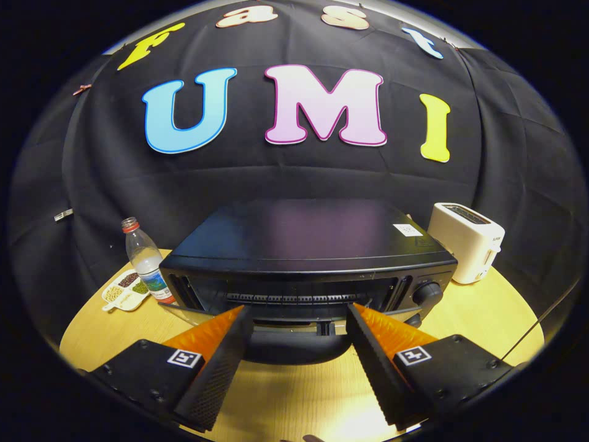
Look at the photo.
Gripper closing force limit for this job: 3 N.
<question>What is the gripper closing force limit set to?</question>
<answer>3 N</answer>
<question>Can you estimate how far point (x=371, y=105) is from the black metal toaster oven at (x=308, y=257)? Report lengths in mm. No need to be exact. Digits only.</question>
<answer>567</answer>
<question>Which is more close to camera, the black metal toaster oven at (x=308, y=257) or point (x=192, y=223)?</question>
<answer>black metal toaster oven at (x=308, y=257)</answer>
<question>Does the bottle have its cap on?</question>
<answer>Yes, the bottle has a cap on it.</answer>
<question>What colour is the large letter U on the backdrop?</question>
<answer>Light blue</answer>
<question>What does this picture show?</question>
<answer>A two-fingered gripper faces a black oven on a wooden table, with a bottle on the left, a white toaster on the right and colourful letters on a dark curtain behind.</answer>
